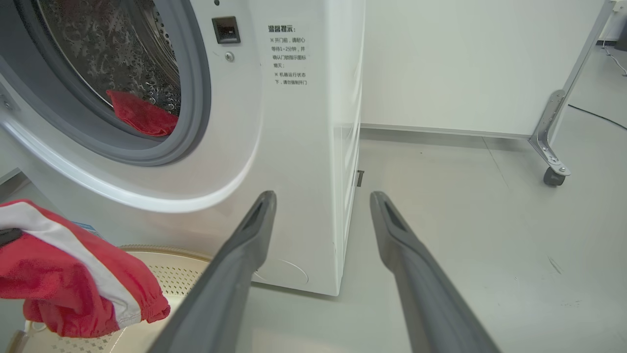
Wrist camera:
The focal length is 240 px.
The range from the camera to the caster seen at (553, 177) is 64 centimeters.
The range from the camera to the basket seen at (181, 274) is 43 centimeters.
The range from the camera to pixel (315, 262) is 37 centimeters.
The range from the camera to pixel (62, 147) is 35 centimeters.
The range from the camera to pixel (357, 319) is 43 centimeters.
